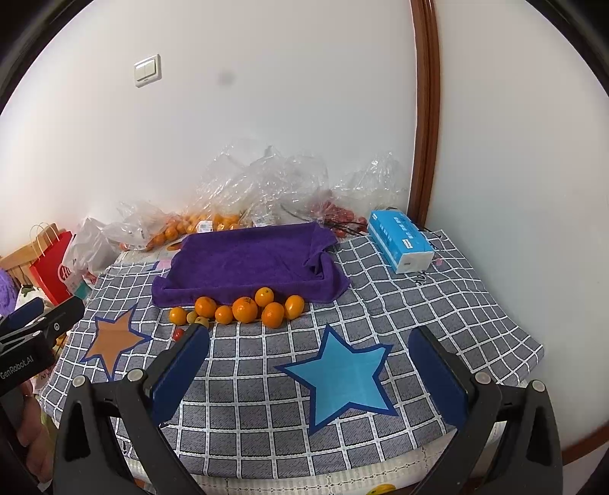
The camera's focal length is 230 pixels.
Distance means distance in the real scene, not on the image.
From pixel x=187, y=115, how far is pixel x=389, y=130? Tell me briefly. Around 58.2 centimeters, point to point.
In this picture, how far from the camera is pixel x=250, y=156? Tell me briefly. About 59.7 centimeters.
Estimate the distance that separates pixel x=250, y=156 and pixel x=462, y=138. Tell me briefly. Estimated: 58.2 centimeters.
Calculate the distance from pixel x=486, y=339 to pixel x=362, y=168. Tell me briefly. Around 56.2 centimeters.
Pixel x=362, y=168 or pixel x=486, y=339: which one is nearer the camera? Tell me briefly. It's pixel x=486, y=339.
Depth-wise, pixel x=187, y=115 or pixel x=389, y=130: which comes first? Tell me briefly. That's pixel x=187, y=115.
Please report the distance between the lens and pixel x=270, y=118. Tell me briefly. About 54.3 centimeters.
